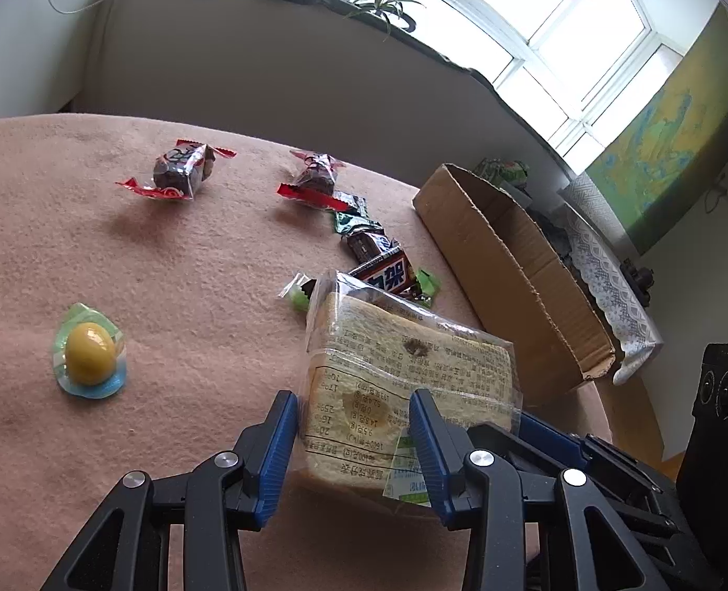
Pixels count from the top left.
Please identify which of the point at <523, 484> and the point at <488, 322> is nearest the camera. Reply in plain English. Of the point at <523, 484> and the point at <488, 322>, the lower depth value goes to the point at <523, 484>.
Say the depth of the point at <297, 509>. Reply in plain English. The camera sees the point at <297, 509> at a depth of 116 mm.
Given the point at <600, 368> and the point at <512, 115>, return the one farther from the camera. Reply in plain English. Of the point at <600, 368> and the point at <512, 115>, the one farther from the camera is the point at <512, 115>.
